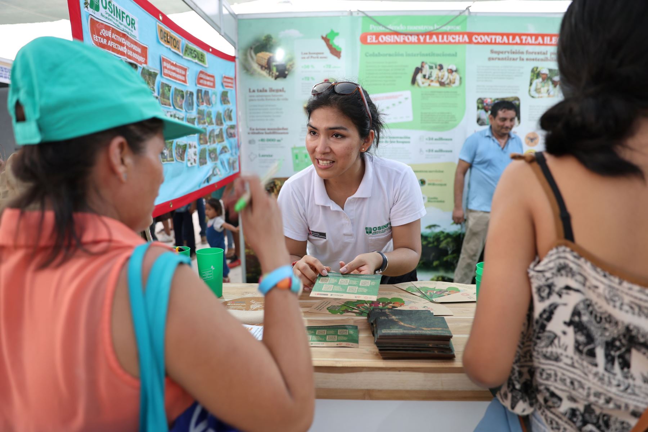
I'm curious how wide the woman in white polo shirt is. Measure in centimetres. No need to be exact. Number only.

42

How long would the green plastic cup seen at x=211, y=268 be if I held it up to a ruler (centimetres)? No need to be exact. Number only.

12

